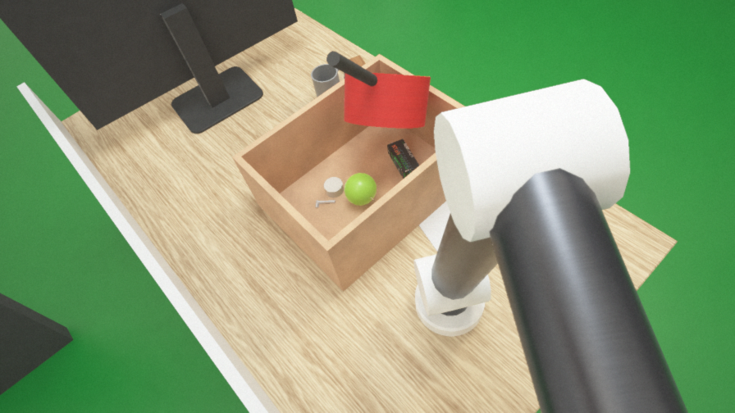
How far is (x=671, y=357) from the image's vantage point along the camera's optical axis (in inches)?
54.02

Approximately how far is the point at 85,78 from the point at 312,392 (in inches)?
32.75

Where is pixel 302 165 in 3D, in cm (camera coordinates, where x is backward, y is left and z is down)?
(-106.0, 14.9, -9.4)

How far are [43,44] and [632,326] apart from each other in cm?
111.9

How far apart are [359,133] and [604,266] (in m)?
0.91

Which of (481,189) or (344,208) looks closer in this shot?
(481,189)

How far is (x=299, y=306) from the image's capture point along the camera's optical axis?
35.88 inches

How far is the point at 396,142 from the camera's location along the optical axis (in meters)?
1.07

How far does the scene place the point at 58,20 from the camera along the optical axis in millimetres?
925

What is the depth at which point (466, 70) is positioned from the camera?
2153 millimetres

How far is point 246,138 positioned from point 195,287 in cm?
40.6

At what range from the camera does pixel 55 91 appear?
2.42 metres

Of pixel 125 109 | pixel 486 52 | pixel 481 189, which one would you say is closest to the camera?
pixel 481 189

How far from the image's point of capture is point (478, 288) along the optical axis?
0.75 meters

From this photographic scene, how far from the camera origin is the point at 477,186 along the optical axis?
0.975ft

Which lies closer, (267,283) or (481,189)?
(481,189)

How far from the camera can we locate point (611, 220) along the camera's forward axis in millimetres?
937

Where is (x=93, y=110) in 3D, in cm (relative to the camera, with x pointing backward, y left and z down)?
(-108.1, 63.6, -22.4)

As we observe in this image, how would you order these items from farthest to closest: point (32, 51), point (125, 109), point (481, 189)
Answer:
1. point (125, 109)
2. point (32, 51)
3. point (481, 189)

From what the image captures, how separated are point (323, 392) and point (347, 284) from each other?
0.20 m

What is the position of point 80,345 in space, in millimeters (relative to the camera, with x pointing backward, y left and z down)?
(-1609, 992, 481)

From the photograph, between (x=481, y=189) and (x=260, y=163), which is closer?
(x=481, y=189)

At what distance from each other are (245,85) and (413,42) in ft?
4.16
